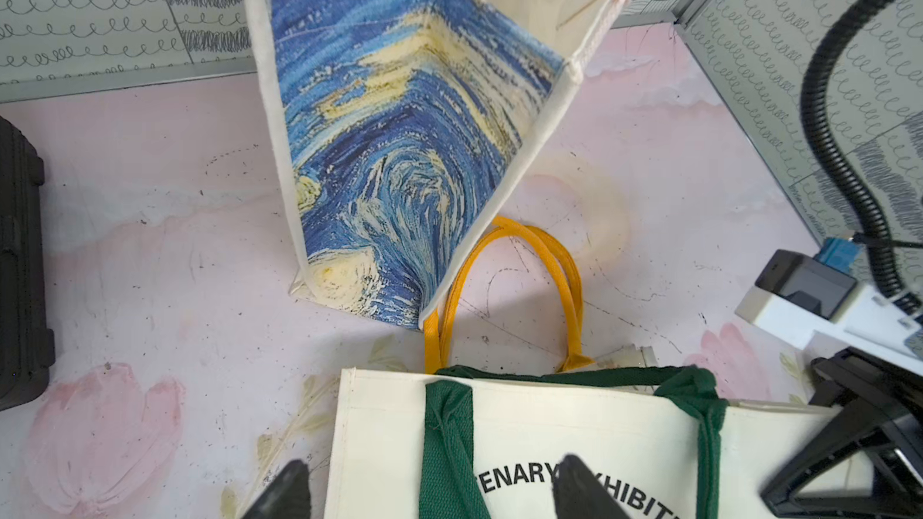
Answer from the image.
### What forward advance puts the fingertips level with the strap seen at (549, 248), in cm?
34.9 centimeters

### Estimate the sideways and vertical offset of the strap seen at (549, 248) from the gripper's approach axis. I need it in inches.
right 5.2 inches, down 4.3 inches

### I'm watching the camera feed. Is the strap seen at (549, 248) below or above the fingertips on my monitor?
above

